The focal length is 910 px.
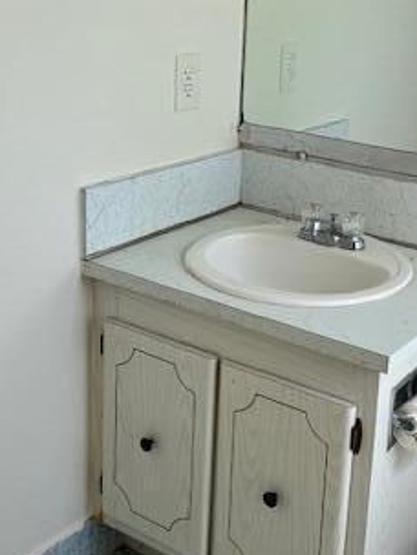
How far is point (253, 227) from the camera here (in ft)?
7.04

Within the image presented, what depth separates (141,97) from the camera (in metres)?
1.96

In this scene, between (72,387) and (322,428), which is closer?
(322,428)

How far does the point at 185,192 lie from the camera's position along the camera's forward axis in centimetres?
213

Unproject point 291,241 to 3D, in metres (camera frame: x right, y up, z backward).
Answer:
(0.19, 0.08, -2.08)

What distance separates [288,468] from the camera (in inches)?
69.9

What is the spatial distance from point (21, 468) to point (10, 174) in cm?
64

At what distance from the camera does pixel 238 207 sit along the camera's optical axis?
2.33m

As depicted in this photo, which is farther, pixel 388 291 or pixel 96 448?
pixel 96 448

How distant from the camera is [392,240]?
209cm

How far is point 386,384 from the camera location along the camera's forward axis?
64.0 inches

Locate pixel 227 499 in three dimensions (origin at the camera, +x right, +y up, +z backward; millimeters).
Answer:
(41, -457, -1901)

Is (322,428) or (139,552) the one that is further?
(139,552)

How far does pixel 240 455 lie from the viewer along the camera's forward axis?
1848mm

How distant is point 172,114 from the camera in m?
2.06

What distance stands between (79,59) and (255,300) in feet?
1.93

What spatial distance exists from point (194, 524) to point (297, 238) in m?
0.67

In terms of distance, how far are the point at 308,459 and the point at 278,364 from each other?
0.19 m

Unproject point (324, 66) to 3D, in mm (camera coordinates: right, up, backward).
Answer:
(291, 529, -2235)

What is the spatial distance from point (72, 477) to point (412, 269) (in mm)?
895

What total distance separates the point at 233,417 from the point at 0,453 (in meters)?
0.48
